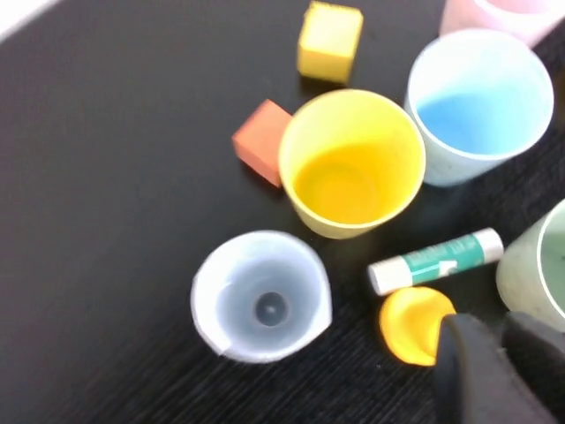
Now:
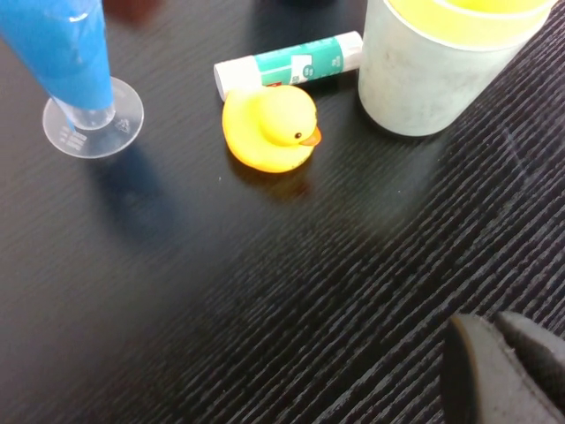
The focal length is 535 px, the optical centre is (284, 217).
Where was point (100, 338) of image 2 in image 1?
out of view
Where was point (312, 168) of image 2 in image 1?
hidden
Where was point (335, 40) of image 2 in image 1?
[477, 244]
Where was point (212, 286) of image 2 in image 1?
out of view
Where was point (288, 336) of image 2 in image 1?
out of view
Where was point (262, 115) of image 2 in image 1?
[422, 338]
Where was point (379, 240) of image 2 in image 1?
out of view
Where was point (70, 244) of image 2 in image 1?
out of view
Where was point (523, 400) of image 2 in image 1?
on the gripper
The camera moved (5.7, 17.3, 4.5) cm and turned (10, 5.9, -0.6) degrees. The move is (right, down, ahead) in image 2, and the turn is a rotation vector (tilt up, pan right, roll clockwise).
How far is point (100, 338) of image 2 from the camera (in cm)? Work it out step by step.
Same point in image 1: out of view, so can't triangulate
Depth ~ 23.8 cm
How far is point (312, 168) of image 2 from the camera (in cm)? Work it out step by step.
Same point in image 1: hidden, so can't triangulate
Depth ~ 28.5 cm
